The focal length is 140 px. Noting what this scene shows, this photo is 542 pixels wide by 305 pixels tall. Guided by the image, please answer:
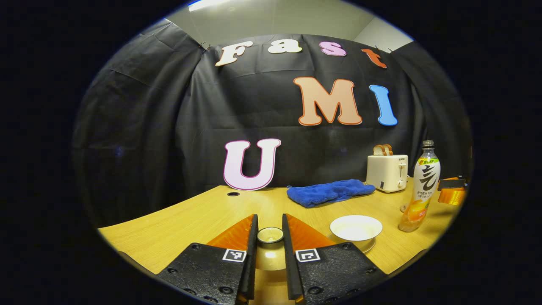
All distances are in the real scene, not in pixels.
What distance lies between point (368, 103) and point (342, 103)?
0.215 meters

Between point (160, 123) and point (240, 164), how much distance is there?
0.568m

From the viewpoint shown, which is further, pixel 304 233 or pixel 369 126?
pixel 369 126

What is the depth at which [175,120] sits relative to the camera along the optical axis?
2.189ft

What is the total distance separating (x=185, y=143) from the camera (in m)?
0.689

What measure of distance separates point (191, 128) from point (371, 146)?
113.5 centimetres

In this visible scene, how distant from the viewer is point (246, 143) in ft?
2.564

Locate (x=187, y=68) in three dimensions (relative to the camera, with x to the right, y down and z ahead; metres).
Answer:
(-0.663, -0.759, 0.693)

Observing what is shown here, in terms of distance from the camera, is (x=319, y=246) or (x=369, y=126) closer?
(x=319, y=246)

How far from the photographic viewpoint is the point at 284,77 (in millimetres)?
719

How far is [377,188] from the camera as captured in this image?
0.494 m

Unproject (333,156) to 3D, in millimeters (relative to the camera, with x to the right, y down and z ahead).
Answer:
(350, 13, 715)

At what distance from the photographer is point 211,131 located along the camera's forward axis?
78.6 cm

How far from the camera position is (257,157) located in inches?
30.67

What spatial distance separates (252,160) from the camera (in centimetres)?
78.0

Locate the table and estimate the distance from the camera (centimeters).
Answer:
(178, 220), 25.0 centimeters

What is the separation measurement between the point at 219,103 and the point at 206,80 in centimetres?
28.8

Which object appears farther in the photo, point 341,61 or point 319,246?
point 341,61
